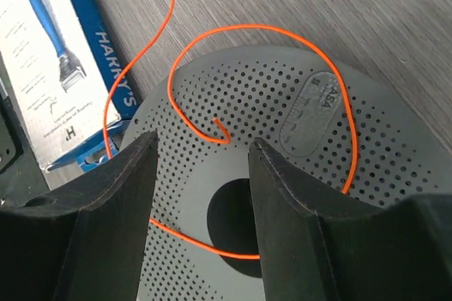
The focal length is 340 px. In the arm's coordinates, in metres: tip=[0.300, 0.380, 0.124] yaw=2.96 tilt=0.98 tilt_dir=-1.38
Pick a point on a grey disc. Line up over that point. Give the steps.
Grey disc: at (387, 155)
Where the gripper would land: (236, 136)
Offset right in the picture ≈ 0.073 m
Offset up in the picture ≈ -0.005 m
Picture right, in the arm's axes = (cos(yaw), sin(yaw)) = (cos(2.96), sin(2.96)) = (-0.984, 0.181)
Picture up, in the arm's axes = (-sin(yaw), cos(yaw)) = (-0.181, -0.984)
Move = offset right * picture right + offset up * picture up = 0.073 * (-0.984, 0.181) + (-0.005) * (-0.181, -0.984) = (-0.071, 0.018) m
Target = tip + move = (0.300, 0.380) + (-0.071, 0.018) = (0.229, 0.398) m
Length of the move = sqrt((-0.071)^2 + 0.018^2) = 0.073 m
Lined up already (within 0.02 m)? 0.073 >= 0.02, so no
